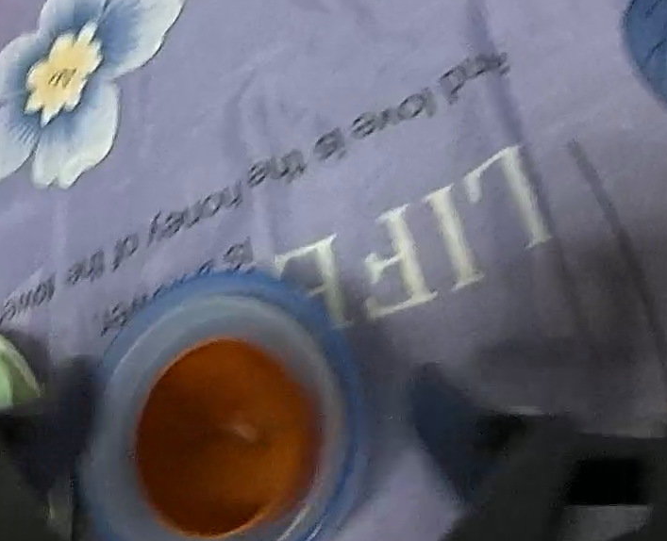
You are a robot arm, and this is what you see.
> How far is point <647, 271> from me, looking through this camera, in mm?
208
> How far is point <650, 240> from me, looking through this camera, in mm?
210
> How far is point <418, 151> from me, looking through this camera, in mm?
261
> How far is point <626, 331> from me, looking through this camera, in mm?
205
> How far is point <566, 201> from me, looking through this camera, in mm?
228
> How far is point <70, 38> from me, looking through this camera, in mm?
403
